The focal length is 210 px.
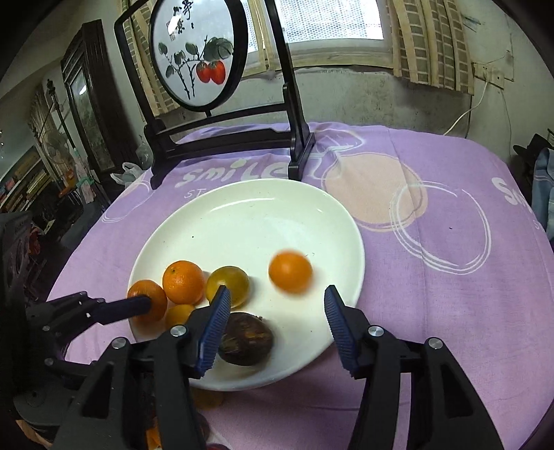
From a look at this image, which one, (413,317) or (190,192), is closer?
(413,317)

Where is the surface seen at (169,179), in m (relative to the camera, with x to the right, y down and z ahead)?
(-0.250, -0.130, 0.436)

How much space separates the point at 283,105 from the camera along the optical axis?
299 millimetres

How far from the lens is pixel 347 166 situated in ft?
1.001

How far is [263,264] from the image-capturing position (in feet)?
0.734

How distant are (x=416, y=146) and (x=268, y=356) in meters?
0.399

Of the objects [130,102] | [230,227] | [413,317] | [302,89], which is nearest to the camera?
[413,317]

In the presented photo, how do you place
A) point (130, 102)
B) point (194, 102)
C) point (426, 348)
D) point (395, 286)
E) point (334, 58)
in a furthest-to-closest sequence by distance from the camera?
point (130, 102) > point (334, 58) > point (194, 102) > point (395, 286) > point (426, 348)

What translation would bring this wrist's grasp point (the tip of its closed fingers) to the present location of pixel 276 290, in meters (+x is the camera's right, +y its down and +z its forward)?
(-0.003, 0.015, 0.069)

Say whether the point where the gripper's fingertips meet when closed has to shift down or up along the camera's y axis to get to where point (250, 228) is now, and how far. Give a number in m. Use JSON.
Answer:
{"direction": "up", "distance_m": 0.046}

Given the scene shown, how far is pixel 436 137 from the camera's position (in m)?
0.320

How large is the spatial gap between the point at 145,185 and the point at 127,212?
10.4cm

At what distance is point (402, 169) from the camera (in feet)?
0.885

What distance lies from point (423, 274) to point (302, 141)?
0.279 m

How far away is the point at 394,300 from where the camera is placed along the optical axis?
0.547ft

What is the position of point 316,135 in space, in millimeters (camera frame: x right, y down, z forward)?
(80, -212, 409)

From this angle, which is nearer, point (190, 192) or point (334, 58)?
point (190, 192)

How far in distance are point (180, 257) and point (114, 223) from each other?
0.254m

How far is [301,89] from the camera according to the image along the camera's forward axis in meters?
0.782

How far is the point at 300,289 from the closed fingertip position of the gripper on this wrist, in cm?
5.9

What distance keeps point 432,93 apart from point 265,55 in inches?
28.99

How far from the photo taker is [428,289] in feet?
0.521

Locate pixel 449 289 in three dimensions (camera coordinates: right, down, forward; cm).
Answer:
(16.3, 5.1, 15.0)

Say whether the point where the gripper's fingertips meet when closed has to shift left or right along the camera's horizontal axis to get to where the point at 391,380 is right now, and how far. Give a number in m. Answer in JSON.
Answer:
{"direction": "right", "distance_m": 0.035}

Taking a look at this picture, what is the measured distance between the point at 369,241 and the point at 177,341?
0.207 meters

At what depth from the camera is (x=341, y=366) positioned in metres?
0.142

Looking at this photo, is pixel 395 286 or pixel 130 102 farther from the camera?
pixel 130 102
